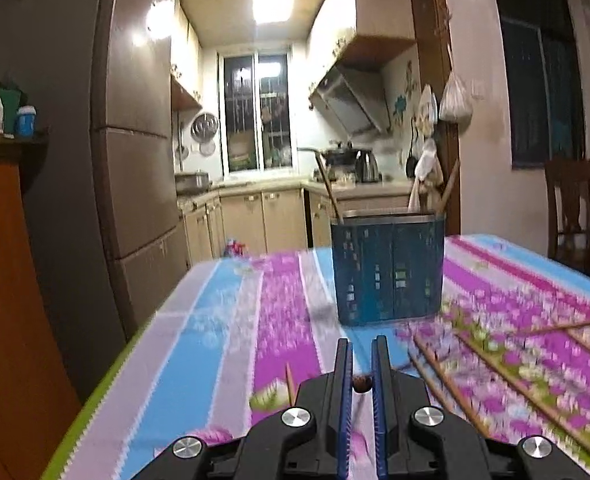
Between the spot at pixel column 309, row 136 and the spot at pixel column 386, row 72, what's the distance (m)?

1.46

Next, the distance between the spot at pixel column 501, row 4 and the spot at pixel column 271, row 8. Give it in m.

1.86

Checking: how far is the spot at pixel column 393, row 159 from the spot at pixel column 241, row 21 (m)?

1.93

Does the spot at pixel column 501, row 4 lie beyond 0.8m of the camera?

Yes.

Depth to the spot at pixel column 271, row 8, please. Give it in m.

2.57

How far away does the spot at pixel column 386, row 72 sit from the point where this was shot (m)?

2.30

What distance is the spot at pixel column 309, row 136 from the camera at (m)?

3.67

